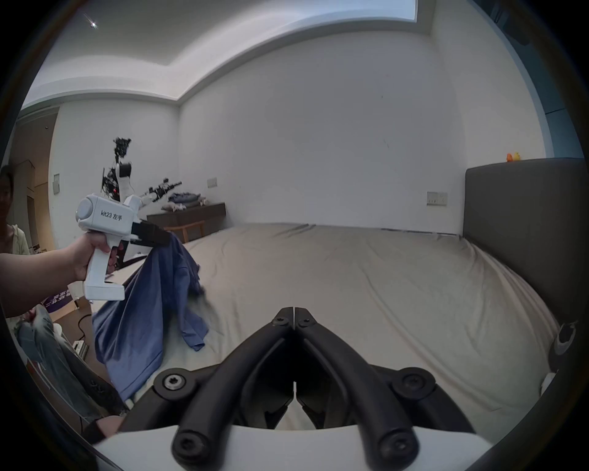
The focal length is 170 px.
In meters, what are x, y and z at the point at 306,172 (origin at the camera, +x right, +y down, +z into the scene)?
(0.101, -0.513, 1.354)

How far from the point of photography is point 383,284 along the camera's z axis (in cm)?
52.0

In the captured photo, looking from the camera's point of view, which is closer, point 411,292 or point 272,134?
point 411,292

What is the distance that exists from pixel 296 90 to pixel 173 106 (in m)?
1.956

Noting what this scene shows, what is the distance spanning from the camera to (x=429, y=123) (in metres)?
0.843

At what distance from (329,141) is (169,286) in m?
1.349

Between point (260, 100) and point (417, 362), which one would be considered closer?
point (417, 362)

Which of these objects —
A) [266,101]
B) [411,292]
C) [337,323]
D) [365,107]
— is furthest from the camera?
[266,101]

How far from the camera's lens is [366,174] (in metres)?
1.168

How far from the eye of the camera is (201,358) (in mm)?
277

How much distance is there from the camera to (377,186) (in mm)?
1161

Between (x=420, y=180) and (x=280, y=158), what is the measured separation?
1.140 m

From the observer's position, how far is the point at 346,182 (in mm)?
1248

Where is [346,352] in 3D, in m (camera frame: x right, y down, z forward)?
(0.022, 0.050, 0.062)

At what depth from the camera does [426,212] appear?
3.411 ft

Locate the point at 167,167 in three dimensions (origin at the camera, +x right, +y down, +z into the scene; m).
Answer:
(-1.734, -0.940, 1.857)

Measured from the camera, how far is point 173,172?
6.370 ft

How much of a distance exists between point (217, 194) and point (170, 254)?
64.55 inches

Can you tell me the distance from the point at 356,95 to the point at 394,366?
1572 mm

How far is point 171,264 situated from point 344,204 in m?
1.207

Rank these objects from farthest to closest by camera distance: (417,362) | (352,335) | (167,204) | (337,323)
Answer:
(167,204)
(337,323)
(352,335)
(417,362)

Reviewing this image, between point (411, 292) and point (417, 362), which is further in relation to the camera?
point (411, 292)

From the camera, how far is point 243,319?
410 mm
